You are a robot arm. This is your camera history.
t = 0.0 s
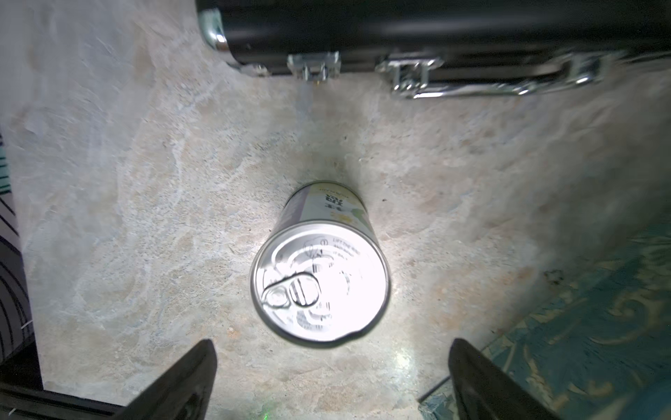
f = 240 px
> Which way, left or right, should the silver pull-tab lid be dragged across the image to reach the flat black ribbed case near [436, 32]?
Right.
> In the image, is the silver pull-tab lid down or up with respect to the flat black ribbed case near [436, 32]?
Down.
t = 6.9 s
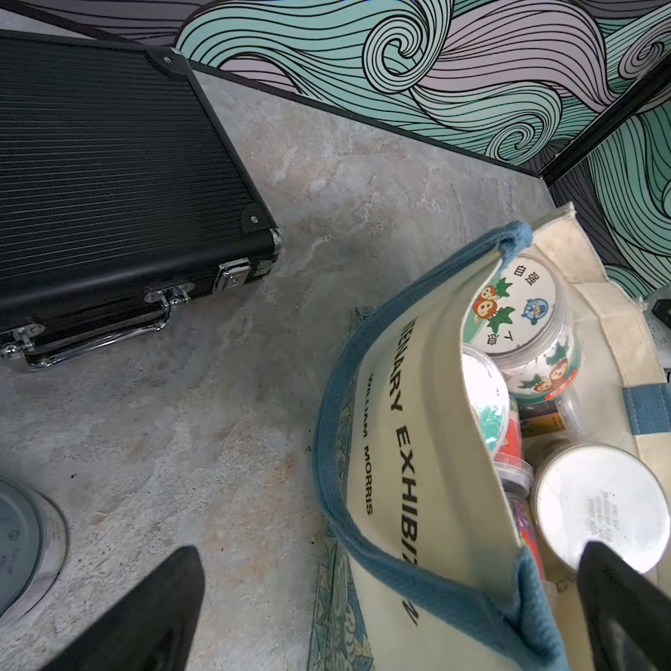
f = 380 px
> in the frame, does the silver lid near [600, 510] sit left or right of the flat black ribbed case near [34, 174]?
Right.
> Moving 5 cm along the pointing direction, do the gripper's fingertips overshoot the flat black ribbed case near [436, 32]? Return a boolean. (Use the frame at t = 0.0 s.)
False
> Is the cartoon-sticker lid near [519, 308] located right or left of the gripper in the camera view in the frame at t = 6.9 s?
Right.
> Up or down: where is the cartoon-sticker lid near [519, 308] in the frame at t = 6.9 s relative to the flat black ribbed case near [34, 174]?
Down.
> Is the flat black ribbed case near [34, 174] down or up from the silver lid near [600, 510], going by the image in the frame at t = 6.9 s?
Up.
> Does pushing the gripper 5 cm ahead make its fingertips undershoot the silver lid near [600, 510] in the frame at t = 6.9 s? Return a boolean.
True
